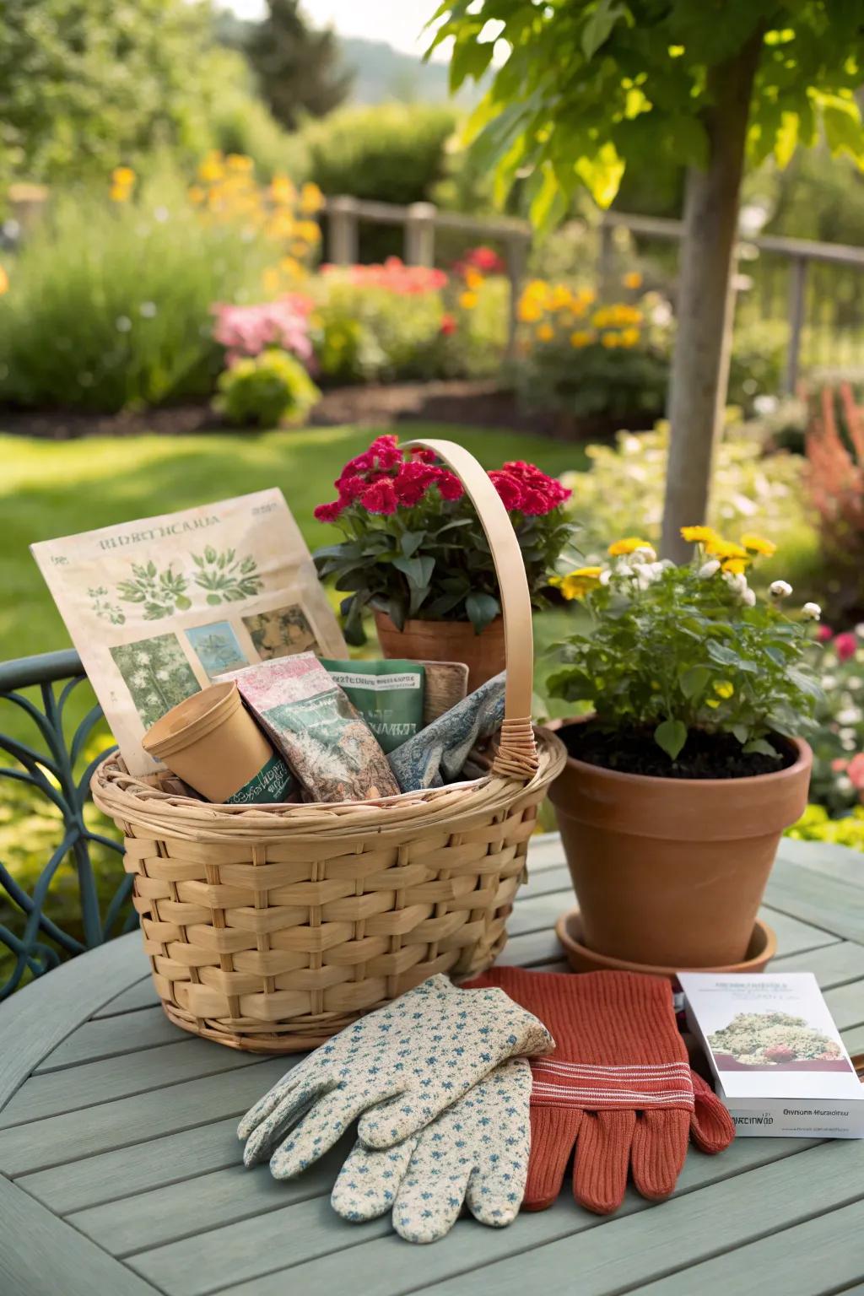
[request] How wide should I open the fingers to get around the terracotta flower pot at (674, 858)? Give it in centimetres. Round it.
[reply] 20 centimetres
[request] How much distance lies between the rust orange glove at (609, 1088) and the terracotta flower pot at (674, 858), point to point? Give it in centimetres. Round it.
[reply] 22 centimetres
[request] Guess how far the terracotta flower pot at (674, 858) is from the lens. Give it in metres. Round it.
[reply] 1.44 metres
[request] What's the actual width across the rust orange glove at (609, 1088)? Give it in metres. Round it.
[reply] 0.11 metres
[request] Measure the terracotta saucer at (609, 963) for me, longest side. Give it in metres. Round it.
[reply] 0.16 metres
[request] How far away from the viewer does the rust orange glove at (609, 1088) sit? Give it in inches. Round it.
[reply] 51 inches
